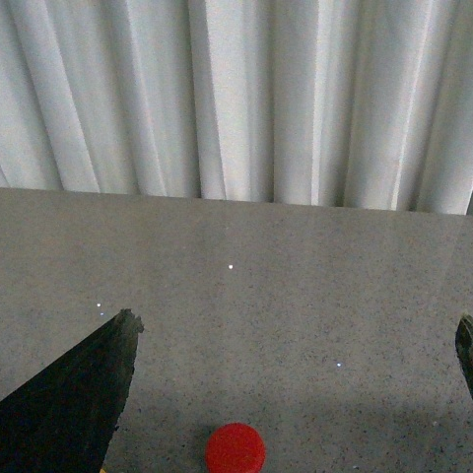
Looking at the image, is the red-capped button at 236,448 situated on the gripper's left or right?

Should be left.

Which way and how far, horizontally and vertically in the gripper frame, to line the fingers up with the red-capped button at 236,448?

It's 22 mm to the left and 162 mm down in the gripper's frame.

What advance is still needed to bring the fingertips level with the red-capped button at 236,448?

It's 68 mm.

